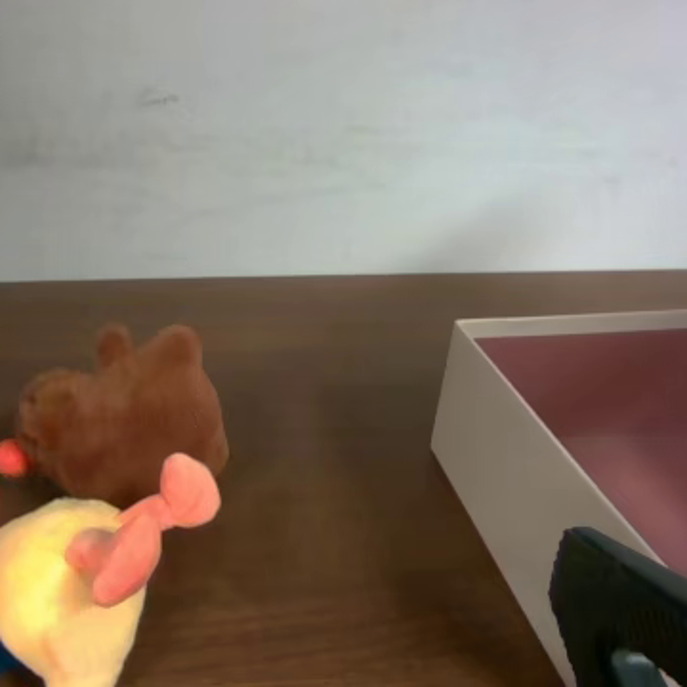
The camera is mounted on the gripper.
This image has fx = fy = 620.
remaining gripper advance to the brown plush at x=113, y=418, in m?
0.202 meters

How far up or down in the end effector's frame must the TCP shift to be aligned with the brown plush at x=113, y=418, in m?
down: 0.105 meters

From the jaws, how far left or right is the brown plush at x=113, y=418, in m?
left: 0.079 meters

